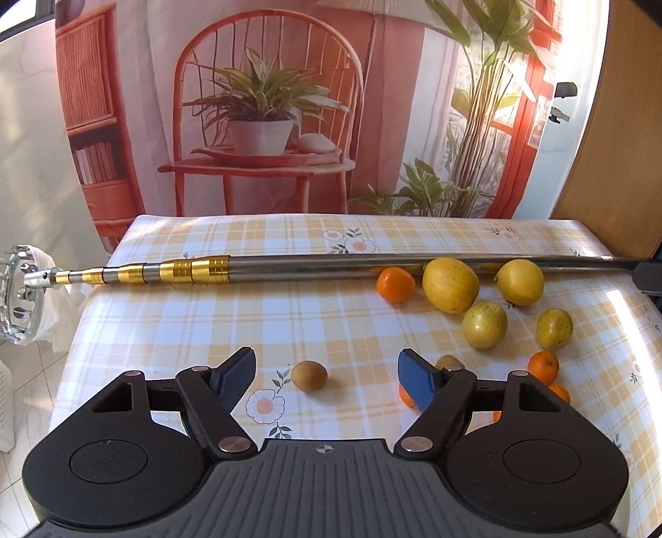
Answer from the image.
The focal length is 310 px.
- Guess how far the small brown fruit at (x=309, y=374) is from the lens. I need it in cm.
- 23.0 cm
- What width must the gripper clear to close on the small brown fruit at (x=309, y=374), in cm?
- 2.8 cm
